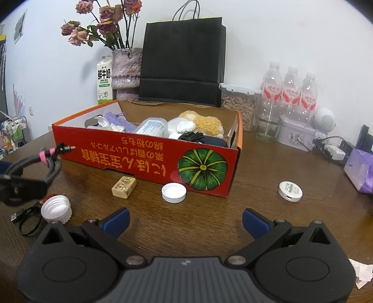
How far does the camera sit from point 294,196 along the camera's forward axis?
0.22m

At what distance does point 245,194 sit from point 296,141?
29.8 centimetres

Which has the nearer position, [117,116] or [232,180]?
[232,180]

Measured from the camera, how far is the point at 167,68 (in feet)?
1.51

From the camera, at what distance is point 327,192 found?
0.789 ft

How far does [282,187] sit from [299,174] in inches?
3.62

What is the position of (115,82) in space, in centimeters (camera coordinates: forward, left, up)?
(51.4, 24.9, 30.0)

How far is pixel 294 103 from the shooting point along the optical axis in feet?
1.39

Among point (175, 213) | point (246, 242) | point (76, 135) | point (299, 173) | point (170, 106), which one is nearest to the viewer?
point (246, 242)

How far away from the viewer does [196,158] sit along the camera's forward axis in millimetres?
200

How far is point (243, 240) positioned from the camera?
165mm

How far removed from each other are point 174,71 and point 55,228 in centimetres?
50.5

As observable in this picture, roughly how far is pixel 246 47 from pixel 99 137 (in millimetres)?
517

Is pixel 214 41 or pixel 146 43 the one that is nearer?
pixel 214 41

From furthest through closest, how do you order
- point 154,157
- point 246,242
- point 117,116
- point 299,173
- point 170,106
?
point 170,106 > point 117,116 > point 299,173 > point 154,157 > point 246,242

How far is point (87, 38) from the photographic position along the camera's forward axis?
41.2cm

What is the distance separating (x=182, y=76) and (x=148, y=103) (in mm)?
139

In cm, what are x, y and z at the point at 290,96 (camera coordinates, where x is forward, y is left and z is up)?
(42.1, -31.1, 21.7)

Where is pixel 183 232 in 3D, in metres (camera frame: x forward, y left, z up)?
(0.173, 0.003, -0.066)

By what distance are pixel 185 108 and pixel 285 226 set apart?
37.2cm

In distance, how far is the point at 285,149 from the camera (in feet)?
1.28

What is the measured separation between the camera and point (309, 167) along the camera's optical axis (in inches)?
12.41

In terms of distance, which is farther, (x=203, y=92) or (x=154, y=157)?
(x=203, y=92)
